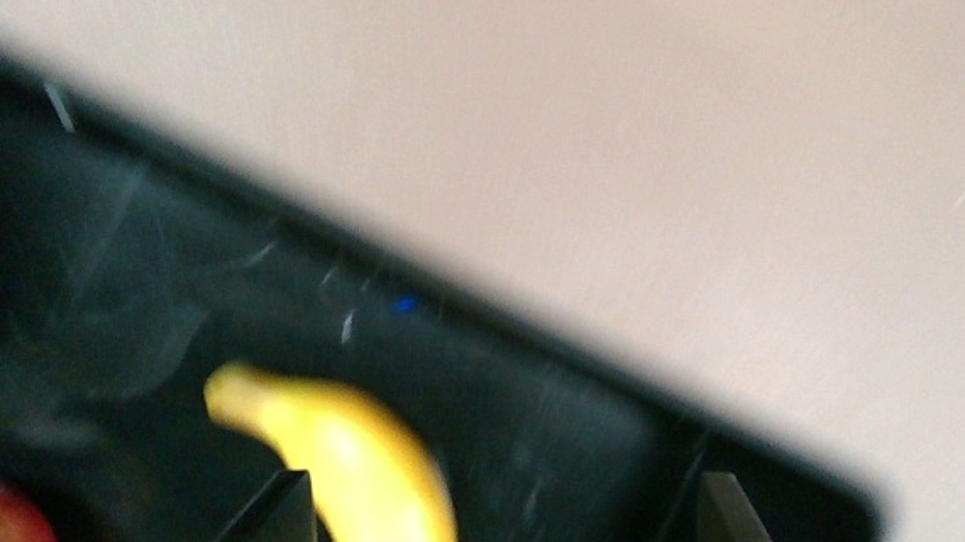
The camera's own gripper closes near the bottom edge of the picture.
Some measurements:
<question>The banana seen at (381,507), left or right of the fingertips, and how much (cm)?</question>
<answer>4.8 left</answer>
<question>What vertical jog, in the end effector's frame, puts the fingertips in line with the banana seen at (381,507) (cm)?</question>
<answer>2.7 down</answer>
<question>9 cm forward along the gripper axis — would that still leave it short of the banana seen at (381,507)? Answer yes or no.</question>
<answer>No</answer>
